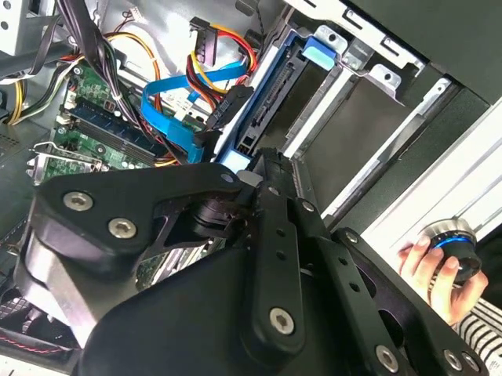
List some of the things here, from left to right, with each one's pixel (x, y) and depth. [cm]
green motherboard: [66, 138], 33.7 cm
green motherboard: [89, 86], 30.9 cm
black power connector: [206, 41], 16.9 cm
multicolored power cable: [212, 94], 15.4 cm
black power connector: [235, 98], 13.4 cm

